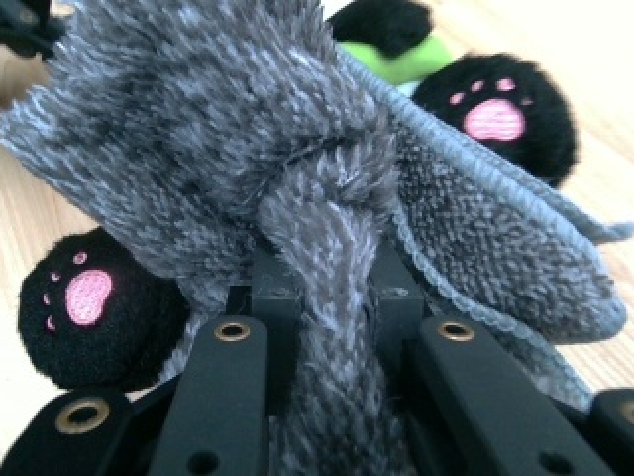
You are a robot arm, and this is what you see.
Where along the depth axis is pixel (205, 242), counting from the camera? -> ~0.101 meters.
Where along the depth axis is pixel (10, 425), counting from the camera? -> ~0.198 meters.
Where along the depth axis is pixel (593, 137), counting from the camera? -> ~0.252 meters.
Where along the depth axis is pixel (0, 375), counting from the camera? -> ~0.209 meters.
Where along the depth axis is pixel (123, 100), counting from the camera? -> ~0.092 meters.
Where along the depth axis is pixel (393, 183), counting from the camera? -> ~0.095 meters.
